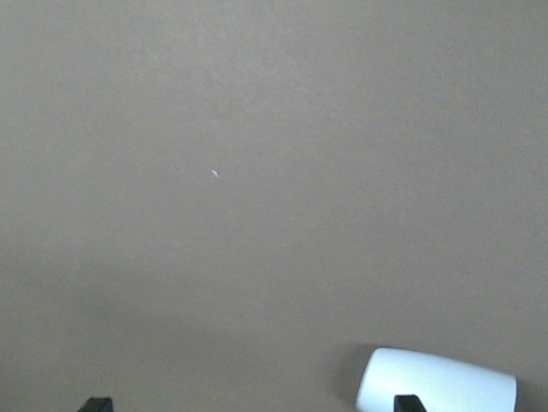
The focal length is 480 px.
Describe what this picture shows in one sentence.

A smooth white rounded object, partly cut off by the bottom edge, lies on a plain grey-brown surface with a tiny white speck on it, and two dark gripper tips show at the bottom.

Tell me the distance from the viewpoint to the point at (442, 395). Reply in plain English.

324 mm.

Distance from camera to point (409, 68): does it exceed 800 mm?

No

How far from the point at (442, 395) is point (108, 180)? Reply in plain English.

That's roughly 359 mm.

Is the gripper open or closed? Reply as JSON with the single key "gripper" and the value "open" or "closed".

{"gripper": "open"}

